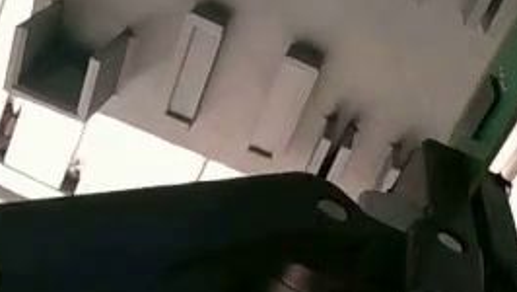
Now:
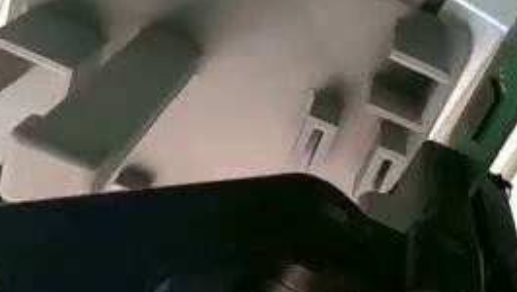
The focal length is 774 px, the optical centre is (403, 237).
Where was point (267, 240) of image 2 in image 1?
on the gripper
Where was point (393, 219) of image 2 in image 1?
on the gripper
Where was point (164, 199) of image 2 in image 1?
on the gripper
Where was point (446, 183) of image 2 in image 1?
on the gripper
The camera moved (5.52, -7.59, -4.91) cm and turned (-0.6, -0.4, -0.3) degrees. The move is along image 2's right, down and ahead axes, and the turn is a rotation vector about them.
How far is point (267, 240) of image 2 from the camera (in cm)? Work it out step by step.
Match in image 1: it moves with the camera, so can't triangulate
Estimated depth ≈ 10.4 cm
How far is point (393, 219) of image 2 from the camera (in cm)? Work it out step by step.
Match in image 1: it moves with the camera, so can't triangulate
Estimated depth ≈ 13.5 cm
